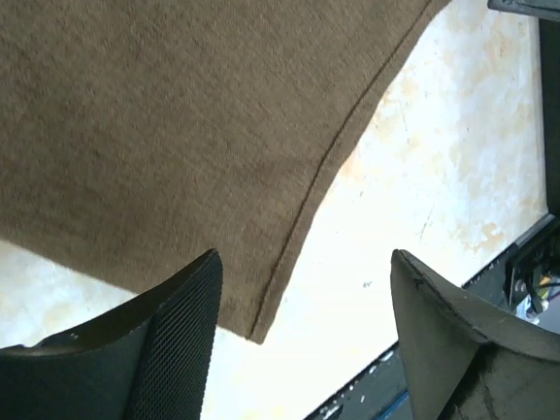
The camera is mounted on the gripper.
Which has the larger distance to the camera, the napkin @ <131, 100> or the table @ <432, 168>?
The table.

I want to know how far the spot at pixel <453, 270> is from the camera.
Around 14.6 inches.

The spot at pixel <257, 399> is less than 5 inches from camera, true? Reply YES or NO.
NO.

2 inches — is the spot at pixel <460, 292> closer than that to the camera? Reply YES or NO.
NO.

